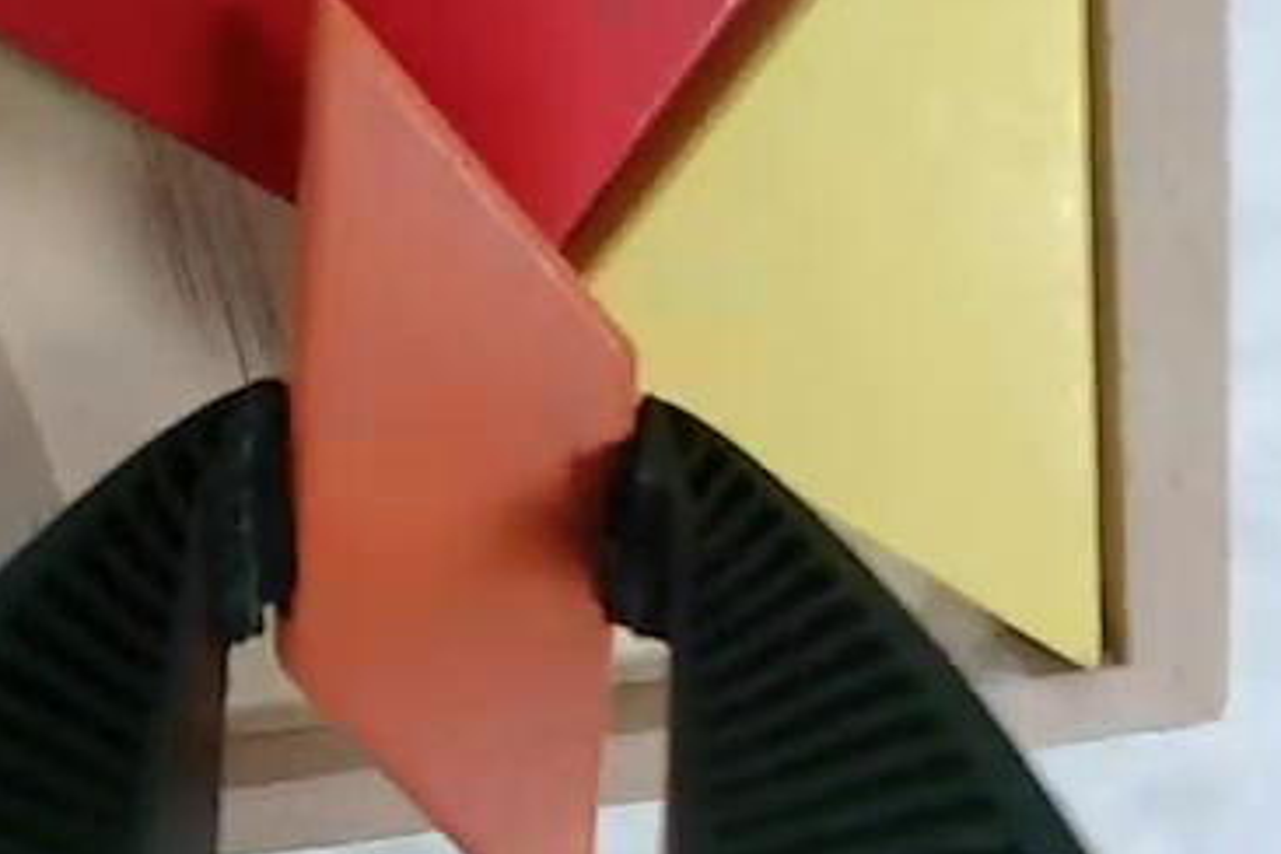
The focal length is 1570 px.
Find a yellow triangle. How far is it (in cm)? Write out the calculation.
Location: (848, 274)
Edge pixels: (664, 171), (1091, 162)
Span in the image = √((1091 − 664)² + (171 − 162)²) = 427 px
Actual span ≈ 3.5 cm
Distance from the camera = focal length × actual span ÷ span in the image = 1570 × 3.5 ÷ 427 = 12.9 cm
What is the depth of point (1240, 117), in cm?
13.6
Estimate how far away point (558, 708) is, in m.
0.125
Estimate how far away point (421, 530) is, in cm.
11.8
